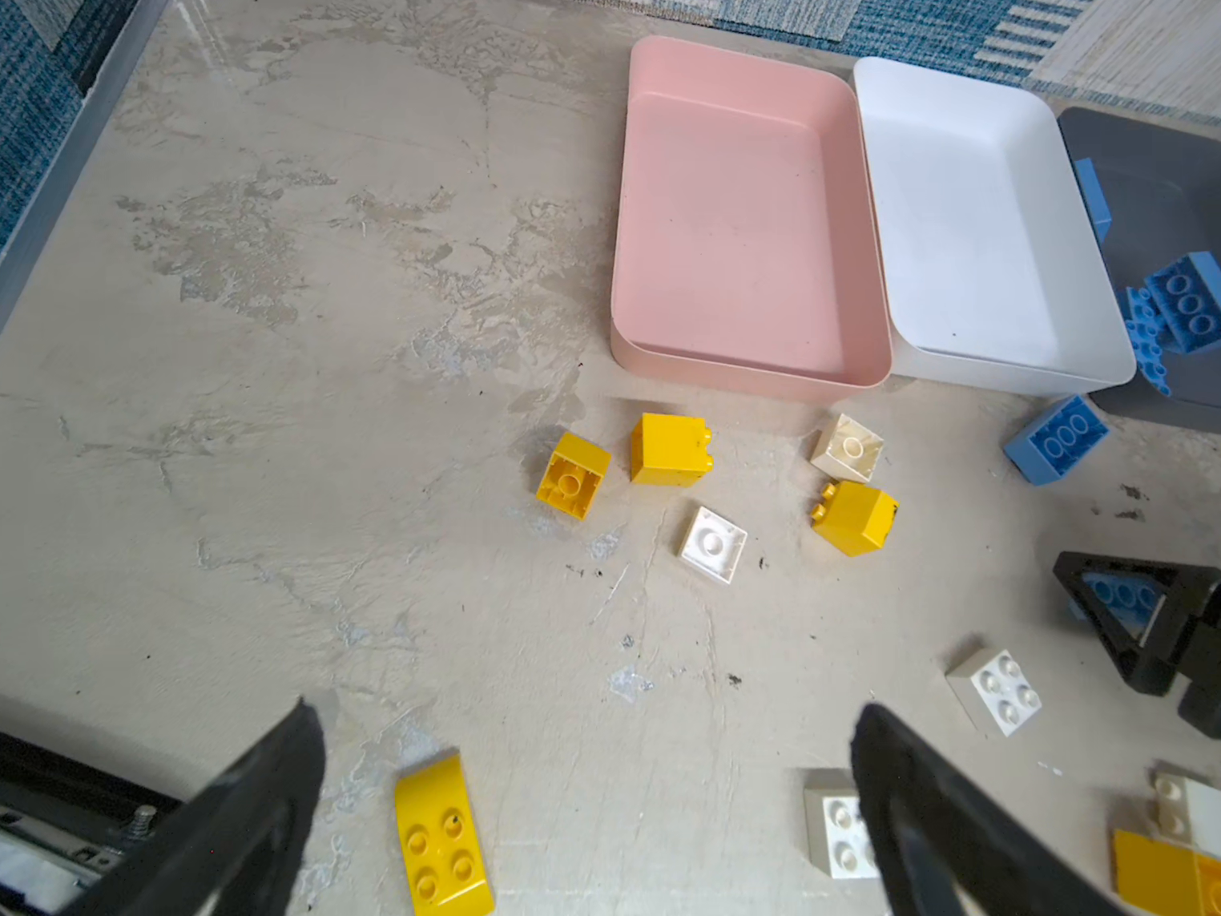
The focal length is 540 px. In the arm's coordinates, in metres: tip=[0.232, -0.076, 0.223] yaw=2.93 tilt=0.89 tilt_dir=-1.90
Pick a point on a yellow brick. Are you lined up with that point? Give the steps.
Yellow brick: pixel (438, 835)
Where the gripper would land if it went straight down: (523, 694)
Gap right in the picture: about -0.037 m
Gap up in the picture: about -0.053 m
Picture right, in the arm's axes = (cos(yaw), sin(yaw)) = (cos(2.93), sin(2.93)) = (-0.978, 0.210)
Picture up, in the arm's axes = (-sin(yaw), cos(yaw)) = (-0.210, -0.978)
Move = gap right * picture right + gap up * picture up = -0.037 * (-0.978, 0.210) + (-0.053) * (-0.210, -0.978) = (0.047, 0.044) m
New position = tip + move = (0.232, -0.076) + (0.047, 0.044) = (0.279, -0.032) m
Length of the move = sqrt(0.047^2 + 0.044^2) = 0.064 m
Lined up (within 0.02 m)? 0.064 >= 0.02, so no
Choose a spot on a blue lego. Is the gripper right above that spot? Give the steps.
Blue lego: pixel (1047, 448)
Where the gripper would land if it went straight down: (523, 694)
Gap right in the picture: about 0.353 m
Gap up in the picture: about 0.139 m
Picture right, in the arm's axes = (cos(yaw), sin(yaw)) = (cos(2.93), sin(2.93)) = (-0.978, 0.210)
Picture up, in the arm's axes = (-sin(yaw), cos(yaw)) = (-0.210, -0.978)
Move = gap right * picture right + gap up * picture up = 0.353 * (-0.978, 0.210) + 0.139 * (-0.210, -0.978) = (-0.374, -0.062) m
New position = tip + move = (0.232, -0.076) + (-0.374, -0.062) = (-0.142, -0.138) m
Length of the move = sqrt((-0.374)^2 + (-0.062)^2) = 0.379 m
Lined up (within 0.02 m)? 0.379 >= 0.02, so no
